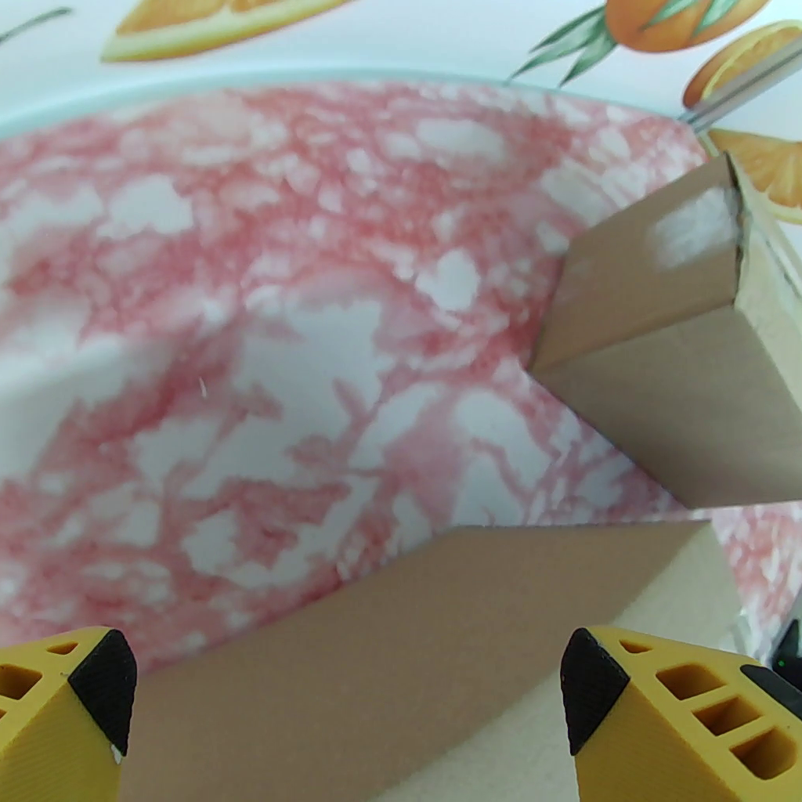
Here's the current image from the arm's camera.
What's the sideways correction so the jaws line up with the small box at (x=688, y=335)?
Answer:
Right 18.4 cm
Does pointing the jaws straight at the small box at (x=688, y=335) require an upward or a downward shift in the gripper camera image?
Answer:
Up
How far is the small box at (x=688, y=335) in front of your fingers, counting only the direction they point?
Answer:
14.4 cm
